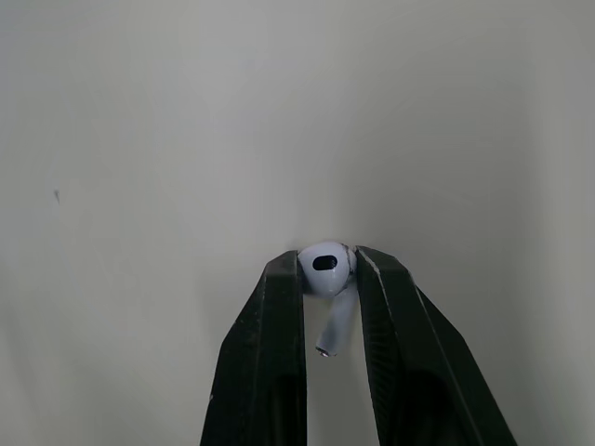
For this image, determine the depth of point <265, 185>. No need to be exact.

100 mm from the camera.

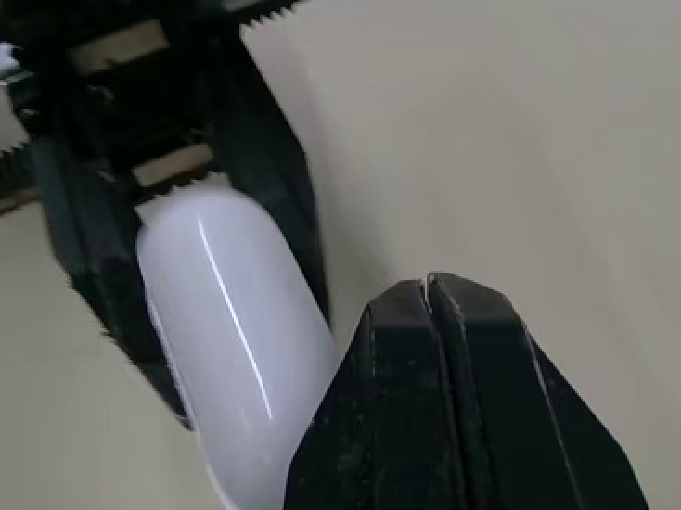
For this image, determine the depth of point <12, 78>. No need to be exact.

146 mm from the camera.

